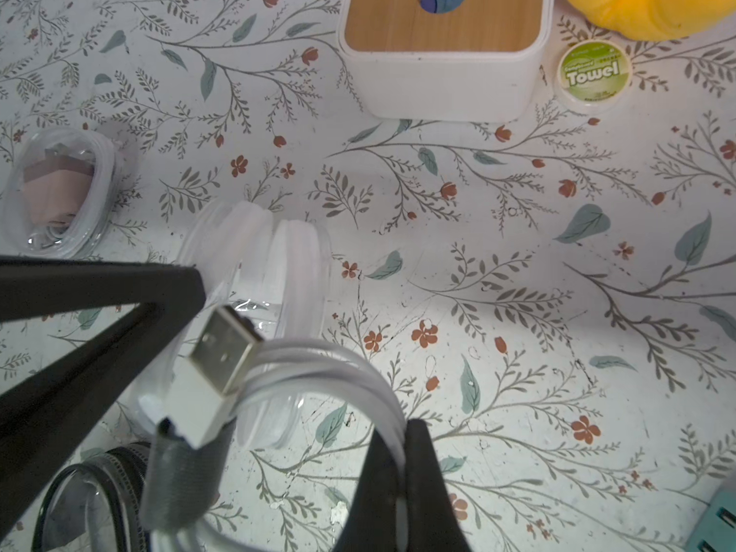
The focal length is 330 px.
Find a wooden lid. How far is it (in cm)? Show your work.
Location: (494, 22)
Edge pixels: (349, 10), (541, 10)
Size in the image = 541 − 349 = 192 px
Actual size ≈ 11.4 cm
Depth = focal length × actual size ÷ size in the image = 330 × 11.4 ÷ 192 = 19.6 cm
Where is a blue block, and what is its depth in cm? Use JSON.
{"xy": [733, 528], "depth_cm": 15.5}
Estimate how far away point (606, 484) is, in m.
0.184
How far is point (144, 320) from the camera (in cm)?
9.2
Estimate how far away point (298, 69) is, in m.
0.279
